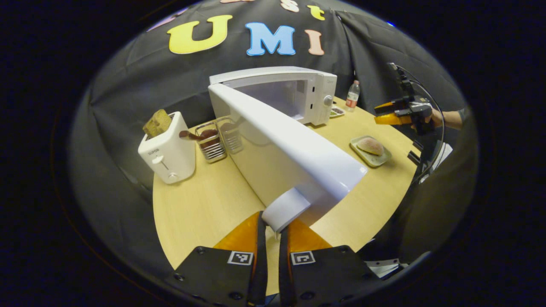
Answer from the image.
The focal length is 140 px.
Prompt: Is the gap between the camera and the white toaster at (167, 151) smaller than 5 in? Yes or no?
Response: no

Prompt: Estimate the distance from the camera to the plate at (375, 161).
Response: about 16 in

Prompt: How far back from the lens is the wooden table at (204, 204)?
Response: about 13 in

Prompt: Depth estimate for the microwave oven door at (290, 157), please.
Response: about 4 in

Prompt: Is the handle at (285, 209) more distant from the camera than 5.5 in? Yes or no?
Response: no

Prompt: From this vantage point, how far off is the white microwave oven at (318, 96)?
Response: about 17 in

